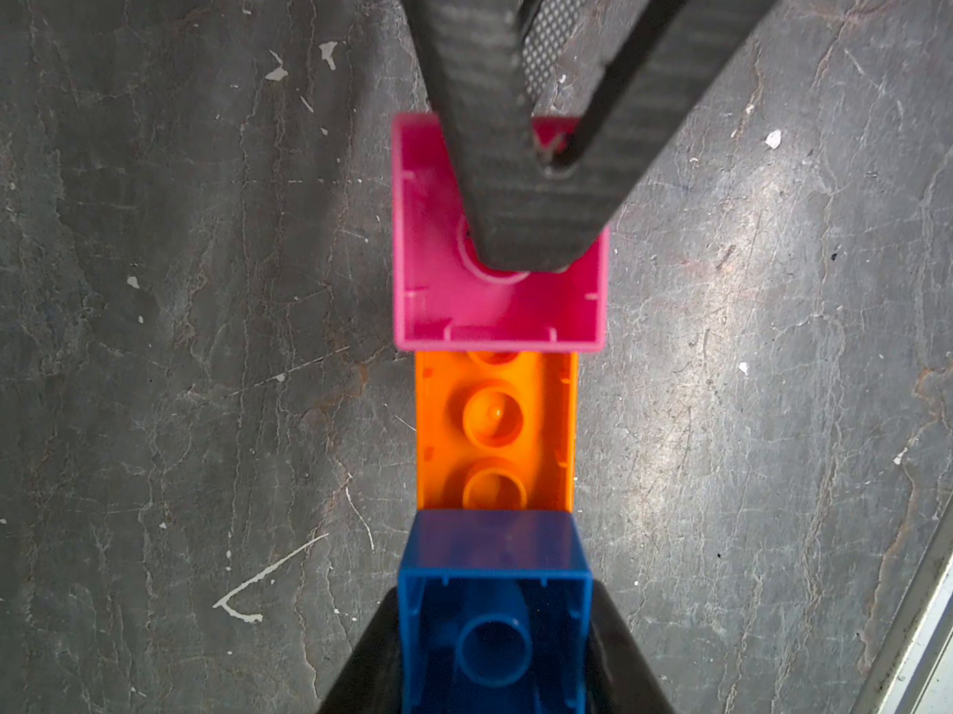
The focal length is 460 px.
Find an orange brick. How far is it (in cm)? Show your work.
Position in the image: (497, 402)
Opposite edges: (417, 429), (574, 431)
Size in the image = √((574 − 417)² + (431 − 429)²) = 157 px
True size ≈ 3.3 cm
Depth = focal length × true size ÷ size in the image = 460 × 3.3 ÷ 157 = 9.7 cm
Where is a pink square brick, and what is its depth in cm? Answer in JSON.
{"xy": [465, 305], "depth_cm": 8.4}
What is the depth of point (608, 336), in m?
0.219
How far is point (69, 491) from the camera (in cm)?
22.7
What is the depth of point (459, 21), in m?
0.046
